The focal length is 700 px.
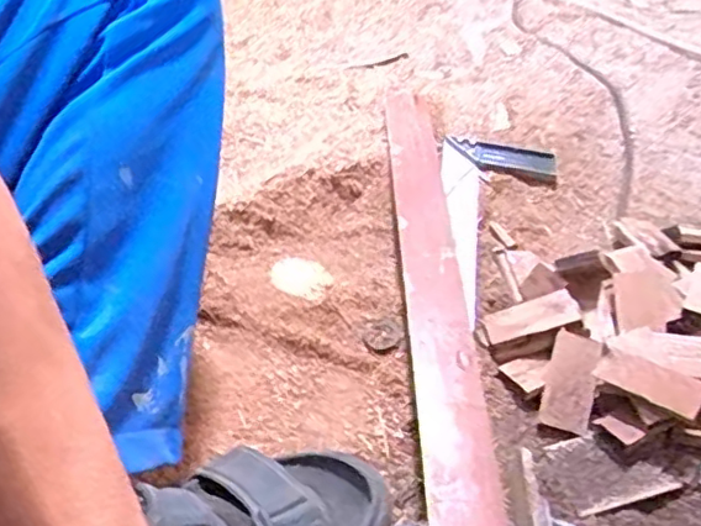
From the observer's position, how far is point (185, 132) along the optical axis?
1.520 ft

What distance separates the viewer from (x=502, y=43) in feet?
3.476

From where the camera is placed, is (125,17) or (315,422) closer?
(125,17)

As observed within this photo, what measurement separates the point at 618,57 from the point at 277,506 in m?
0.872

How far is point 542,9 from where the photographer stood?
3.806 feet

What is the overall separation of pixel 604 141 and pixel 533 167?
0.116 meters

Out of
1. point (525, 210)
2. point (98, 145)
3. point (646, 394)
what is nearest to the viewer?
point (98, 145)

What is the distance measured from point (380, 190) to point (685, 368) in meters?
0.355

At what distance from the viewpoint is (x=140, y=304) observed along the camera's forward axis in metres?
0.422

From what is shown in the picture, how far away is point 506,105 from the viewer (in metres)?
0.927

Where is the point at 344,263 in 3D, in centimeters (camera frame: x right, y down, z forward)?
(-0.6, 0.1, 70.0)

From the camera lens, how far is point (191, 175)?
457mm

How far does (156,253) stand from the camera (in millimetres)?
431

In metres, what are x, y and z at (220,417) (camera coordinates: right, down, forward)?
(-0.102, 0.121, 0.545)

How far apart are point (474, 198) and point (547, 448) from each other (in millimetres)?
301

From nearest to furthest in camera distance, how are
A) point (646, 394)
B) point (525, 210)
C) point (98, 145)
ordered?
1. point (98, 145)
2. point (646, 394)
3. point (525, 210)

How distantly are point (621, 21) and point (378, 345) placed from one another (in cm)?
75.5

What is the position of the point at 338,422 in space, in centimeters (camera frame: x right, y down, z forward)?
(-1.0, 12.7, 55.6)

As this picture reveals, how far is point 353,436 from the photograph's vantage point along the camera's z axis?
1.799 ft

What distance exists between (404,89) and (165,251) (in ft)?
1.877

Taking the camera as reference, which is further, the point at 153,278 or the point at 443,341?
the point at 443,341

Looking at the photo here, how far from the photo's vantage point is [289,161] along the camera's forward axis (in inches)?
30.67

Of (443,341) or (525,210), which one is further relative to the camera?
(525,210)
